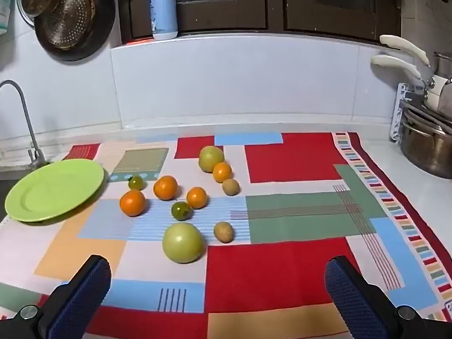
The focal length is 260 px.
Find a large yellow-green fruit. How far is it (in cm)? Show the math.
Position in the image: (210, 154)
Edge pixels: (200, 167), (219, 148)
Apparent span = √((219 - 200)² + (167 - 148)²) = 27 px
Physical span ≈ 5.0 cm
Depth = focal length × physical span / apparent span = 260 × 5.0 / 27 = 48.1 cm
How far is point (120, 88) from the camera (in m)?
0.58
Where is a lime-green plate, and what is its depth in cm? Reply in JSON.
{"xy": [60, 186], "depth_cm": 46.7}
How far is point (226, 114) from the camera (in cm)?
61.4
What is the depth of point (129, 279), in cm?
28.6
